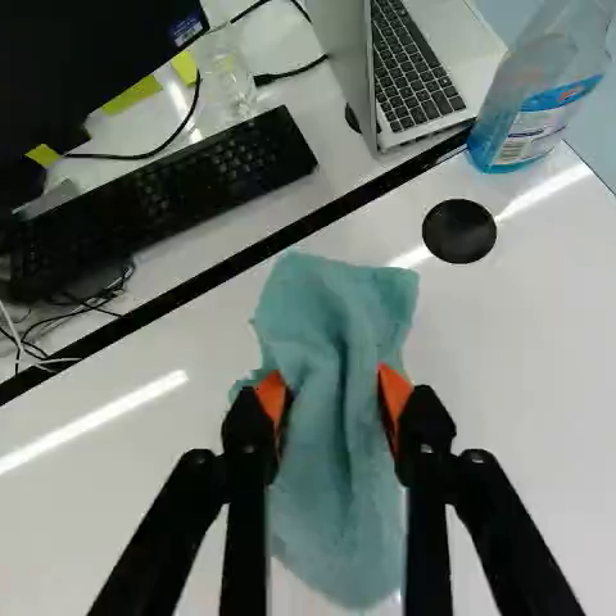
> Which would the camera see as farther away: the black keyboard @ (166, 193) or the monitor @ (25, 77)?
black keyboard
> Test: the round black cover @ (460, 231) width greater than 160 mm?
no
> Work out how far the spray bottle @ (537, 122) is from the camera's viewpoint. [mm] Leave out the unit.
313
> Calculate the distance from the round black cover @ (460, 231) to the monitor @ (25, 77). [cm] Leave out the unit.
47
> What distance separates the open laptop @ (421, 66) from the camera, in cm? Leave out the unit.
42
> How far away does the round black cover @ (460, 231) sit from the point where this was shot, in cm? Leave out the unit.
39
